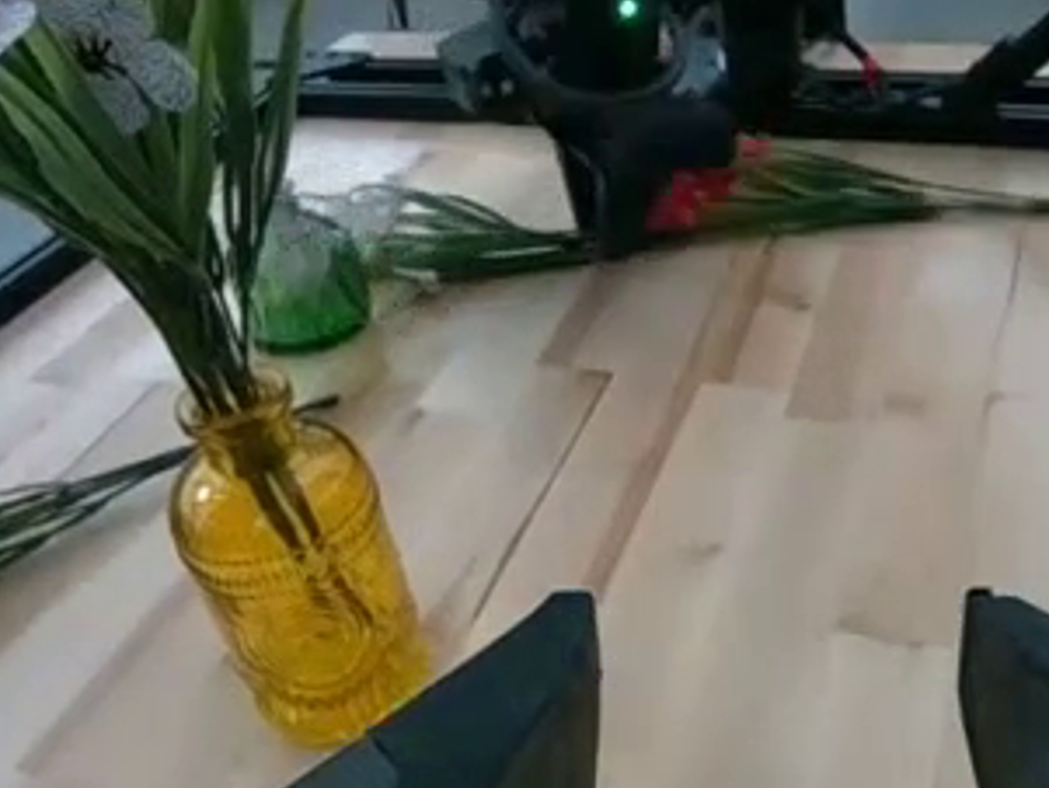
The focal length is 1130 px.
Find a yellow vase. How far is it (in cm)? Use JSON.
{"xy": [280, 535], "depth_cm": 33.9}
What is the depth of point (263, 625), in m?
0.353
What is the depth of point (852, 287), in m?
0.594
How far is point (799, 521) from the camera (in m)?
0.458
